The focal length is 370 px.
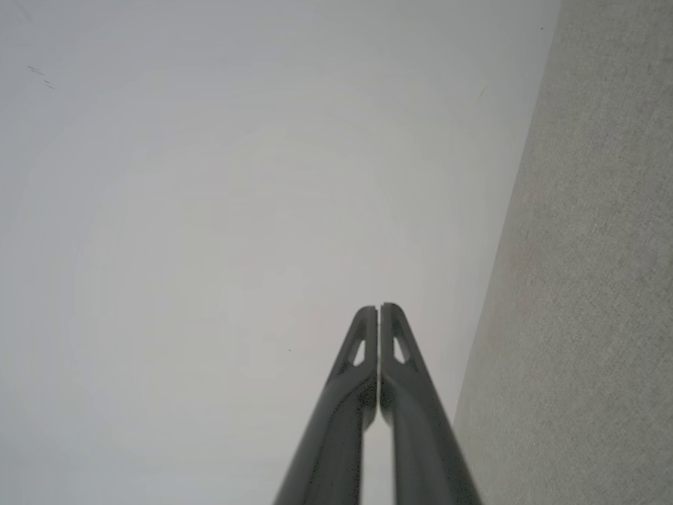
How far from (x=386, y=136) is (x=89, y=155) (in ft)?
1.35

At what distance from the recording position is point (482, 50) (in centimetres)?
46.2

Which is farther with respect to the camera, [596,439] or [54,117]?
[54,117]

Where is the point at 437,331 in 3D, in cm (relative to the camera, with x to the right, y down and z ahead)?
(19.1, 14.9, 68.8)

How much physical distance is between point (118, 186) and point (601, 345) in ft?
1.99

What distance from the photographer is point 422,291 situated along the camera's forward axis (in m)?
0.65

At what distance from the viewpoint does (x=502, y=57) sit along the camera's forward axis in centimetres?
46.1

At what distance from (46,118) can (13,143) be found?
2.67 inches

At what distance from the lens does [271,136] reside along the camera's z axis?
524mm

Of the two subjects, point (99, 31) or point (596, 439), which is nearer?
point (596, 439)

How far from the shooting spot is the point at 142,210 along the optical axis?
1.890ft

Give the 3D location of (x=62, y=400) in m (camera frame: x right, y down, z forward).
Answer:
(-0.525, 0.285, 0.750)

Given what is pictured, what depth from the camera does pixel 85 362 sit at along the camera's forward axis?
2.324 feet

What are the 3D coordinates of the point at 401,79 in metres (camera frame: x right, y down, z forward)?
(0.087, -0.233, 0.492)

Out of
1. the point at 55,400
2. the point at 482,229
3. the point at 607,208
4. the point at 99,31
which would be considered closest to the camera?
the point at 607,208

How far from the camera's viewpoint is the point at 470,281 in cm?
63.9

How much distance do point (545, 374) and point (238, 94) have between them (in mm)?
477

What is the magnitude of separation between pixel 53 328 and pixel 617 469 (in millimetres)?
802

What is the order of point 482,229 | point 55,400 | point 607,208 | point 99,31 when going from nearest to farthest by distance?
point 607,208 → point 99,31 → point 482,229 → point 55,400

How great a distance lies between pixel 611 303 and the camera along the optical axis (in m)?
0.20

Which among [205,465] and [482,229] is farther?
[205,465]

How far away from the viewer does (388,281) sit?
0.64 meters

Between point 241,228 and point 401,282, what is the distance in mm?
280
